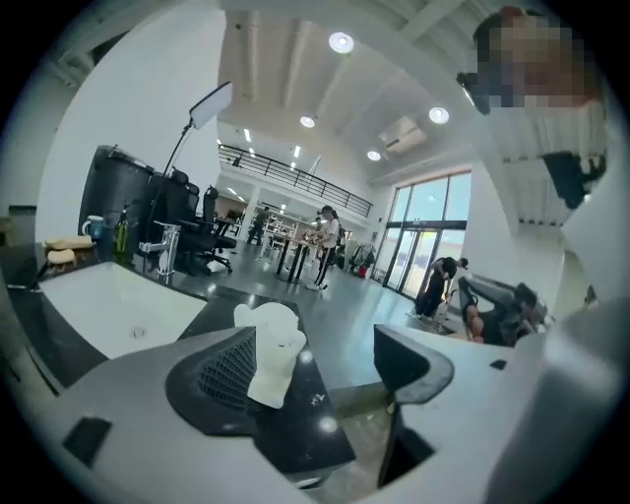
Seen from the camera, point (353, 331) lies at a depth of 1.7 metres.
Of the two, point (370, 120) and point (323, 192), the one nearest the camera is point (370, 120).
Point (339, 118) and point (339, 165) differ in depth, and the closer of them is point (339, 118).
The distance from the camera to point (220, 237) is 2.0 metres.
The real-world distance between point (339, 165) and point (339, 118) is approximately 2.1 metres.
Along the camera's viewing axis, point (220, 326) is 0.3 metres out.
